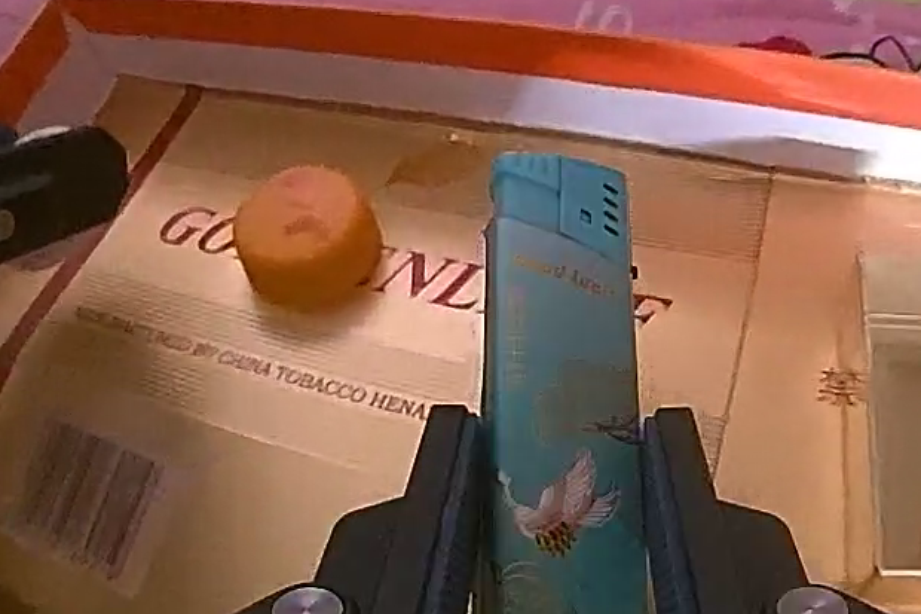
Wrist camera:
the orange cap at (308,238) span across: 1 in
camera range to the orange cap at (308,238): 7 in
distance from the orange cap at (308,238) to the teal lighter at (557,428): 3 in
